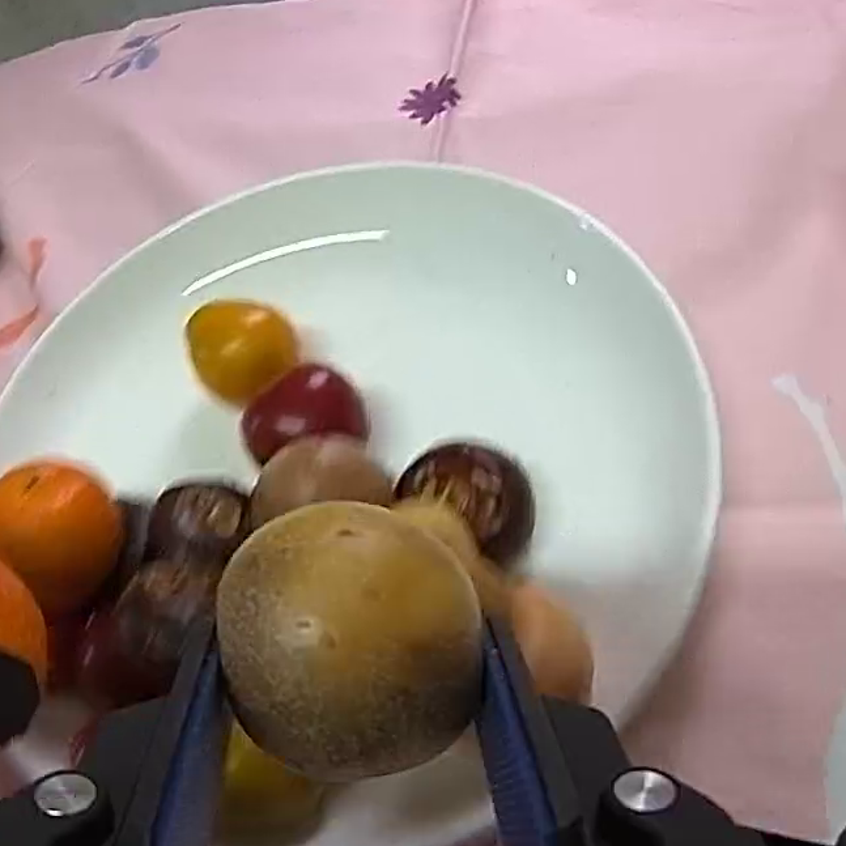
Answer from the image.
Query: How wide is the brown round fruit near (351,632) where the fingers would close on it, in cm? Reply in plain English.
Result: The real width of the brown round fruit near (351,632) is roughly 3.7 cm.
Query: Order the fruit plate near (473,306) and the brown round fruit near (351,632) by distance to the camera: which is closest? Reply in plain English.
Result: Of the brown round fruit near (351,632) and the fruit plate near (473,306), the one nearer the lens is the brown round fruit.
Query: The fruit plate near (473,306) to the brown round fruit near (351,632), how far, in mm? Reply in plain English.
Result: The brown round fruit near (351,632) lies at a distance from the fruit plate near (473,306) of about 199 mm.
